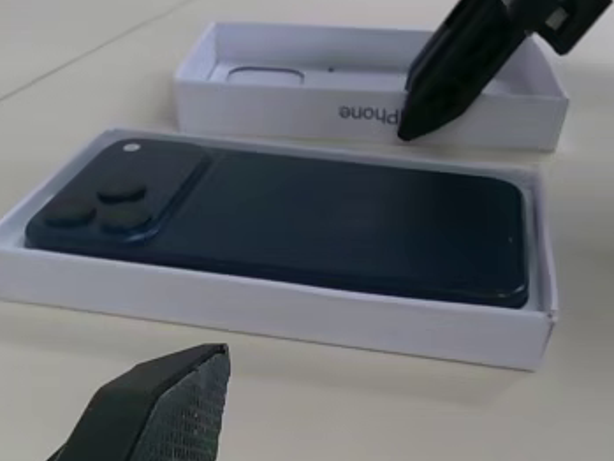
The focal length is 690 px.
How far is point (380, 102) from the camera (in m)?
0.314
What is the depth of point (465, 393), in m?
0.197
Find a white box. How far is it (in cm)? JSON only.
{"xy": [414, 328], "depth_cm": 20.3}
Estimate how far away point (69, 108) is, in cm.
34.6
